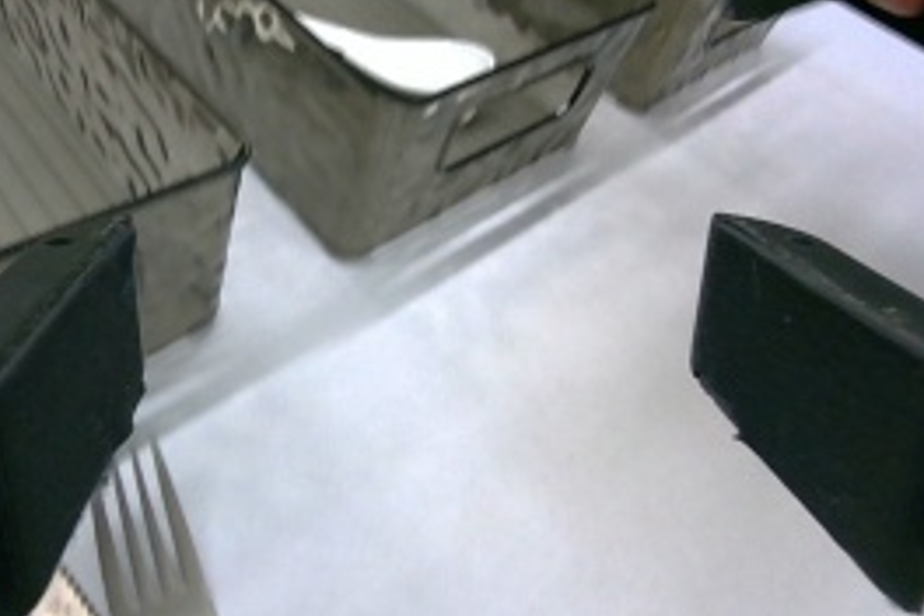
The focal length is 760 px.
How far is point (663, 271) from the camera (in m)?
0.312
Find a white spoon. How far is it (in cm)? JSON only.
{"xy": [425, 64], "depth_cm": 34.7}
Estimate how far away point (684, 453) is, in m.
0.254
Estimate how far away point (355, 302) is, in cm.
26.8
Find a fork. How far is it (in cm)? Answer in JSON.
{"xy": [145, 554], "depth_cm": 19.8}
